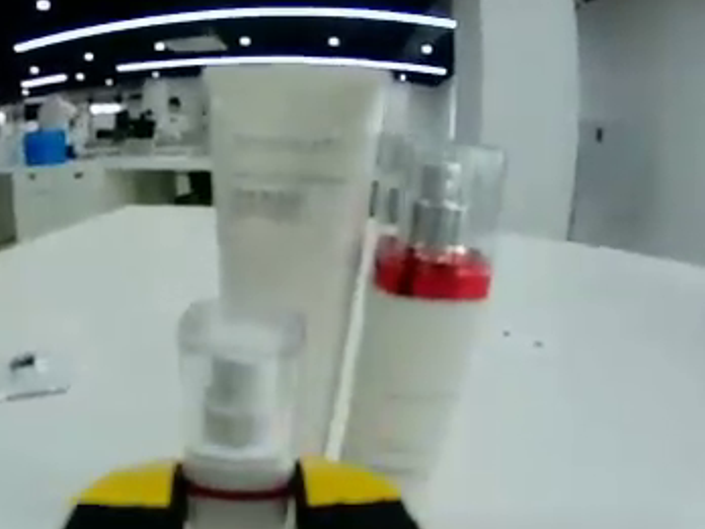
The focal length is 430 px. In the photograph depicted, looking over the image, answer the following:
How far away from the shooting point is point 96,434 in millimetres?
194

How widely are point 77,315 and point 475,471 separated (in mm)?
352

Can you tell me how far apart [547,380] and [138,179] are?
278.7 cm

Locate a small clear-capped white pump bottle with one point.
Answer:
(240,481)

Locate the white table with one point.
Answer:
(645,461)

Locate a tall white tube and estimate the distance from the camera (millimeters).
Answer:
(290, 248), 129 millimeters

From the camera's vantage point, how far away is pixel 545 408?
27.9 centimetres

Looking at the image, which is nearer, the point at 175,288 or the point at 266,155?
the point at 266,155

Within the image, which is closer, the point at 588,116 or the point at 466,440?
the point at 466,440

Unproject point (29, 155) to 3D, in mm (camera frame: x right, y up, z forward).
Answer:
(-2117, 780, 2179)

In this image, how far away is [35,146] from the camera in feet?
7.154

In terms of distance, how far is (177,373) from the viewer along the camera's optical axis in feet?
0.894

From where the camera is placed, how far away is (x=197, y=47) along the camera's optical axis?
15.408 feet

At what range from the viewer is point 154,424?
21.5 centimetres

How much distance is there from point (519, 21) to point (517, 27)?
0.150 ft

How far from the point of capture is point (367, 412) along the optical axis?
13.6 centimetres

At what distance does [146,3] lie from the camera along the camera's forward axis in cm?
375.2

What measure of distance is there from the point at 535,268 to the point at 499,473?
1.678ft

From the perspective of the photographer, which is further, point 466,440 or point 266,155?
point 466,440

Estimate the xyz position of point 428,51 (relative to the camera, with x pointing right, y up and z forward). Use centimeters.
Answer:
(115.8, 277.8, 512.0)
